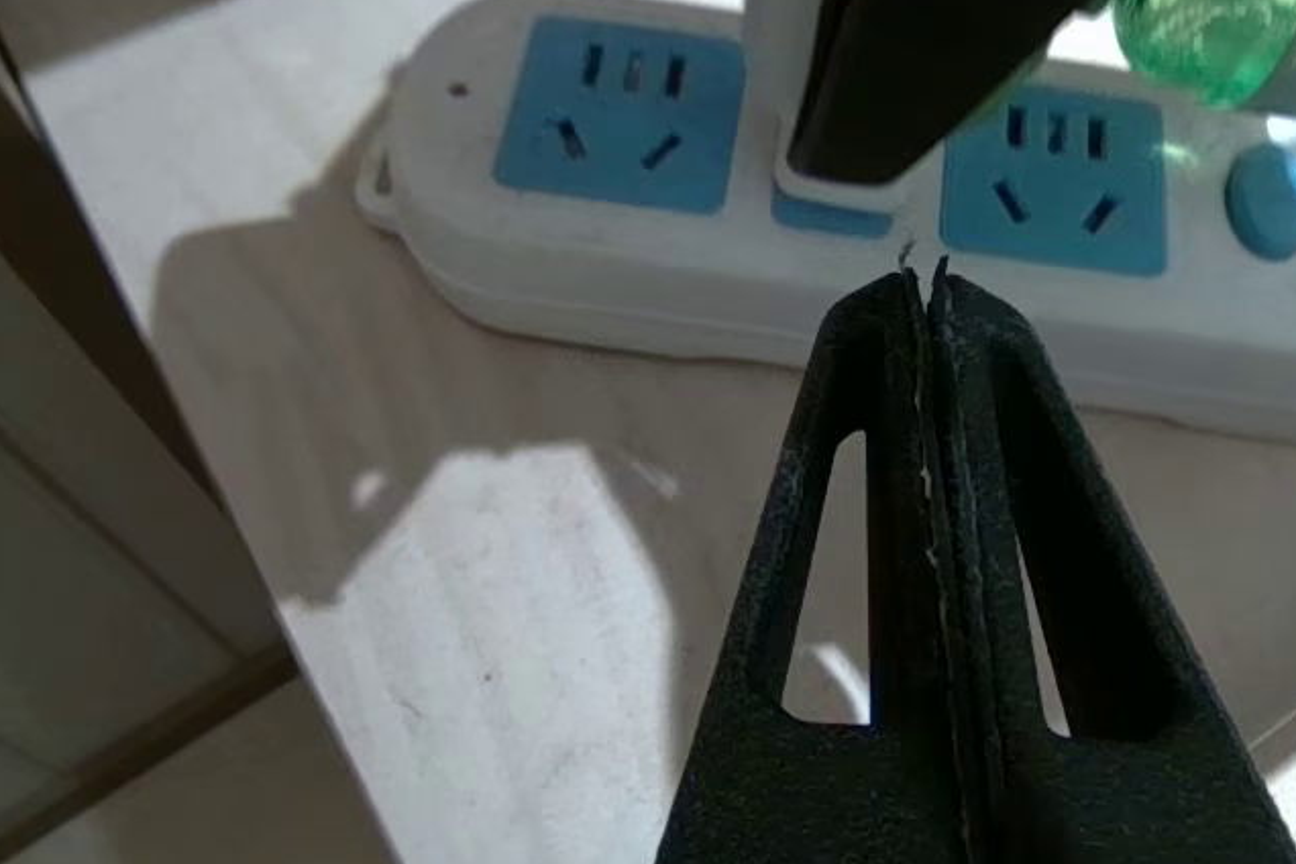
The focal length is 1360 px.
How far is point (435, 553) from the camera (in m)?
0.220
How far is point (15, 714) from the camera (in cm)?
76.1
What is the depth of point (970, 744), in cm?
8.1
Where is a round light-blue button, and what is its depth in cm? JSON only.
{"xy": [1268, 188], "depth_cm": 20.5}
